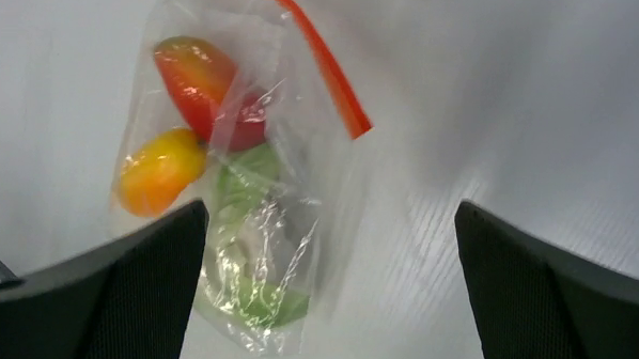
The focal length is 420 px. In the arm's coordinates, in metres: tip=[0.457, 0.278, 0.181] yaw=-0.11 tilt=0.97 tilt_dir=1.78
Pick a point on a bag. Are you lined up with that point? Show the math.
Bag: at (250, 172)
Going straight down, the gripper lands at: (422, 212)
Error right in the picture ≈ -0.116 m
Error up in the picture ≈ 0.028 m
Picture right, in the arm's axes = (cos(yaw), sin(yaw)) = (cos(-0.11), sin(-0.11)) = (0.994, -0.110)
Picture up, in the arm's axes = (-sin(yaw), cos(yaw)) = (0.110, 0.994)
Move = error right × picture right + error up × picture up = -0.116 × (0.994, -0.110) + 0.028 × (0.110, 0.994) = (-0.112, 0.041) m
Goal = tip + move = (0.457, 0.278) + (-0.112, 0.041) = (0.345, 0.319) m
Distance to move = √((-0.112)² + 0.041²) = 0.119 m
Lined up (within 0.02 m)? 0.119 ≥ 0.02, so no
